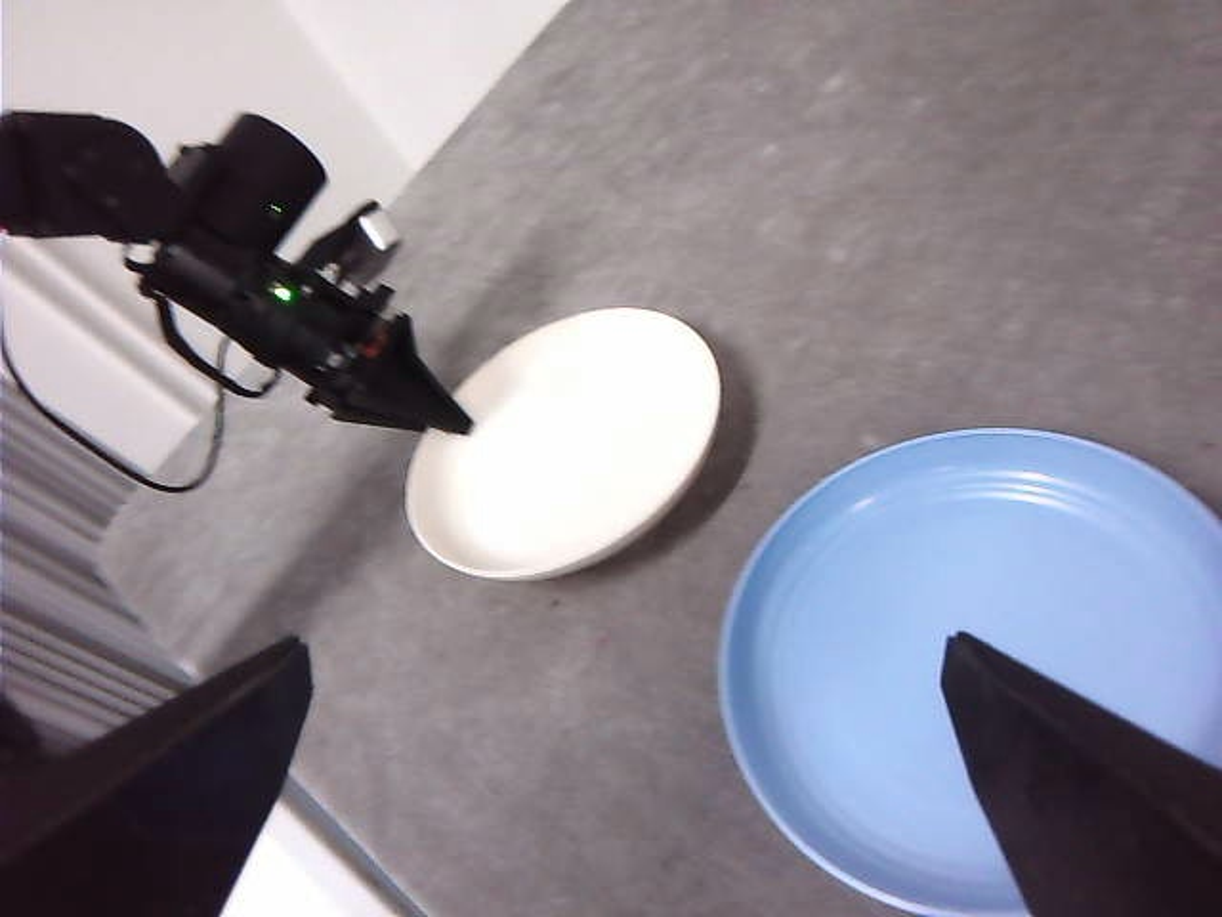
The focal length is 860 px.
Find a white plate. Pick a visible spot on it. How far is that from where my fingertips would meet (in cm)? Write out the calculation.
Where the fingertips would meet: pixel (633, 663), depth ≈ 12.3 cm
White plate: pixel (596, 409), depth ≈ 52.2 cm
Forward = object depth - fingertip depth = 52.2 - 12.3 = 39.9 cm
Right of the fingertips ≈ -1.9 cm
Down from the fingertips ≈ -5.8 cm
Straight-line distance = √(forward² + right² + down²) = √(39.9² + (-1.9)² + (-5.8)²) = 40.4 cm
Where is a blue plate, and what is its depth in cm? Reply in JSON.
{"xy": [1051, 545], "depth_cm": 35.5}
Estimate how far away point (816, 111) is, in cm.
60.3
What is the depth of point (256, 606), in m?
0.590
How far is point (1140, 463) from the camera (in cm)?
34.0
